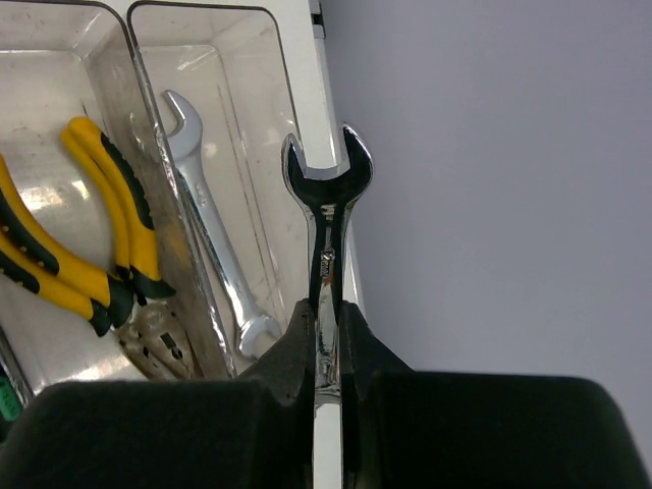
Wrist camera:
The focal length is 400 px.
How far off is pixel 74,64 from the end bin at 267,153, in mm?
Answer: Between the end bin at 267,153 and pixel 74,64, the distance is 121 mm.
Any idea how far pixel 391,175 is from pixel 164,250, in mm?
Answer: distance from pixel 391,175 to pixel 164,250 is roughly 218 mm
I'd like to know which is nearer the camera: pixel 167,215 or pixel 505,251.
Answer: Comparing pixel 167,215 and pixel 505,251, the smaller distance from the camera belongs to pixel 167,215.
